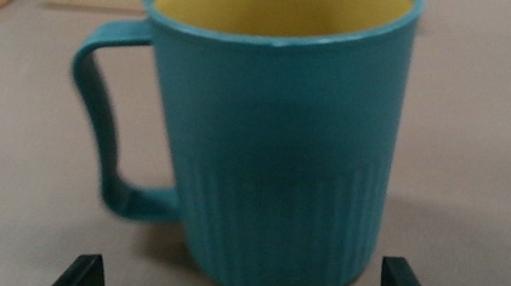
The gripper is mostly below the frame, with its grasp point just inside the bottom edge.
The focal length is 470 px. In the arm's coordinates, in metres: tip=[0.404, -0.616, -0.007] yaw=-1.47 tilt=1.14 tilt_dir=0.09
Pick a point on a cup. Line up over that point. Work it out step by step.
Cup: at (285, 137)
Where the gripper would land: (242, 283)
Error right in the image ≈ 0.013 m
Error up in the image ≈ -0.007 m (measured parallel to the ground, though from here the point appears above the landing spot)
Image right, in the arm's axes = (cos(yaw), sin(yaw)) = (cos(-1.47), sin(-1.47)) = (0.101, -0.995)
Image up, in the arm's axes = (-sin(yaw), cos(yaw)) = (0.995, 0.101)
Move = error right × image right + error up × image up = 0.013 × (0.101, -0.995) + (-0.007) × (0.995, 0.101) = (-0.006, -0.014) m
Goal = tip + move = (0.404, -0.616) + (-0.006, -0.014) = (0.398, -0.630) m
Length of the move = √((-0.006)² + (-0.014)²) = 0.015 m
Lined up before the move (within 0.02 m)? 0.015 < 0.02, so yes
